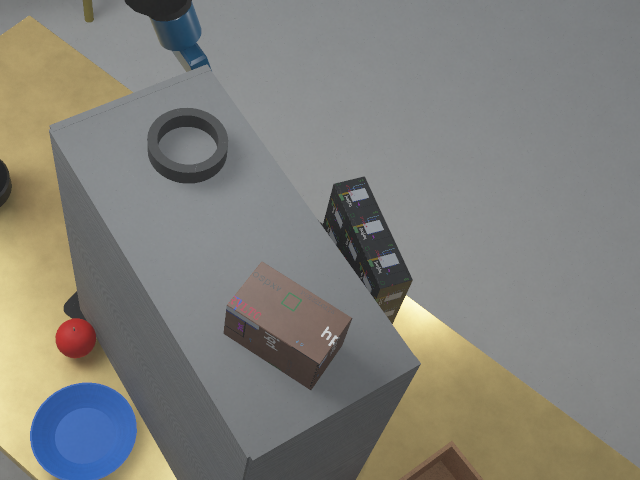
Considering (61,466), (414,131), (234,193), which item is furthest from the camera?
(414,131)

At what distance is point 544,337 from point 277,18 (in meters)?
1.314

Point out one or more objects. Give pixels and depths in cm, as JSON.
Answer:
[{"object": "box", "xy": [286, 325], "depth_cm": 103.3}]

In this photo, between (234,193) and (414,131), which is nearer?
(234,193)

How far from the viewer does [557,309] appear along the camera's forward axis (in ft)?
8.746

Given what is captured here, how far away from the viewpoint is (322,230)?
118.7 cm

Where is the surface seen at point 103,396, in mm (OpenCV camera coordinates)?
(-350, 253, 1553)

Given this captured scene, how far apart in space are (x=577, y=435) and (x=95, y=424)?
81.0 cm

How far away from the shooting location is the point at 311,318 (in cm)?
104.1

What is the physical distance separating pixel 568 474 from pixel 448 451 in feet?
0.738

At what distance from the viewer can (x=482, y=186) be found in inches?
112.11

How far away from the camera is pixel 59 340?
5.103 ft

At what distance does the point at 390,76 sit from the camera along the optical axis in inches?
118.83

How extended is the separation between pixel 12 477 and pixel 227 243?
1349mm

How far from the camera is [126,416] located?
1539 mm

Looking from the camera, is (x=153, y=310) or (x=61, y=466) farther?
(x=61, y=466)

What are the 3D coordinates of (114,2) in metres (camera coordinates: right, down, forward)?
(-0.647, -0.747, 3.020)

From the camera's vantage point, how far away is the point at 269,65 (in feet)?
9.759
